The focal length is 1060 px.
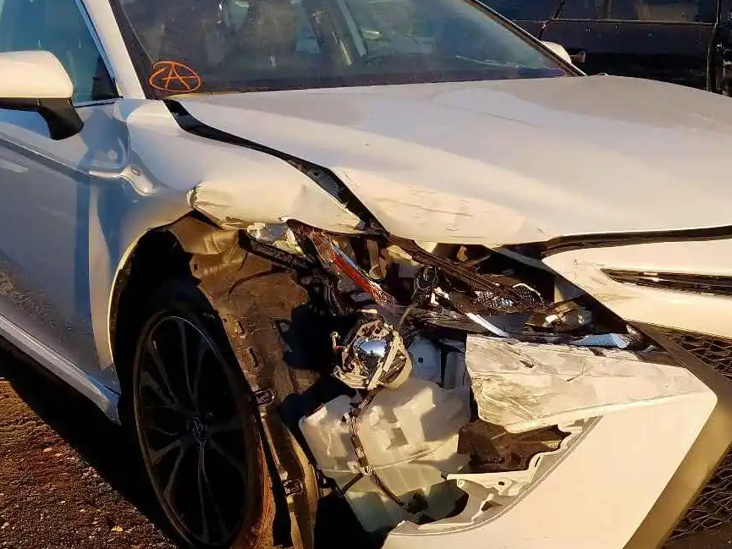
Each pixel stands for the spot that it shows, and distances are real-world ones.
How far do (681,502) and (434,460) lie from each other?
496 mm

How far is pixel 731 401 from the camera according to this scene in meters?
2.08

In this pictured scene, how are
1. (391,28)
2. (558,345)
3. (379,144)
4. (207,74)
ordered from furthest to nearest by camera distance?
(391,28) > (207,74) > (379,144) > (558,345)

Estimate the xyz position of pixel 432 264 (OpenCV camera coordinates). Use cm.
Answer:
(14, -2, 228)

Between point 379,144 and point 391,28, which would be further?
point 391,28

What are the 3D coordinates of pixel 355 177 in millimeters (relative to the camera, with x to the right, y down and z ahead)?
(-22, -208, 2283)

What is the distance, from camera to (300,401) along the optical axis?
7.85ft

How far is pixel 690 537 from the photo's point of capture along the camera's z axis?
7.13ft

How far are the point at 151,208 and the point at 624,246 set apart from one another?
116cm

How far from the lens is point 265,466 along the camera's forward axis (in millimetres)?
2449

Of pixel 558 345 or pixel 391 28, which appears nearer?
pixel 558 345

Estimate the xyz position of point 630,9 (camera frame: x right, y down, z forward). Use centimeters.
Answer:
(143, -144, 578)

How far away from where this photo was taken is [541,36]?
20.2ft

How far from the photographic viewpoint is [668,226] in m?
2.17

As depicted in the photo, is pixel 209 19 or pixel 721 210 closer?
pixel 721 210

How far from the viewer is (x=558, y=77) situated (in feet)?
11.6

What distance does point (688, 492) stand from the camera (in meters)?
2.09

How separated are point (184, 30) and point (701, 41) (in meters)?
3.06

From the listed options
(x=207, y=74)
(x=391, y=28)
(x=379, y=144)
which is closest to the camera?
(x=379, y=144)

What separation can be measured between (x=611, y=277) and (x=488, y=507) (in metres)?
0.52

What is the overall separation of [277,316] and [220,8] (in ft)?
4.01

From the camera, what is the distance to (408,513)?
7.30 feet

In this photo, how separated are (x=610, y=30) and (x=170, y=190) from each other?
3855 millimetres
